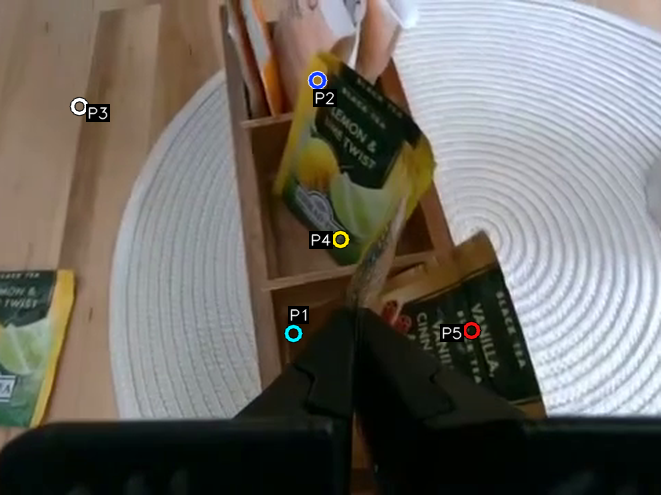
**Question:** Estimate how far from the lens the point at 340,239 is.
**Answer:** Depth: 0.200 m.

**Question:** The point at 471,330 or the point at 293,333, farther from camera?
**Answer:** My answer is the point at 293,333.

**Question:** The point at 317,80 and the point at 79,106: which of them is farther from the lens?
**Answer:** Probably the point at 79,106.

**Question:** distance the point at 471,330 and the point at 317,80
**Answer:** Estimated: 0.110 m.

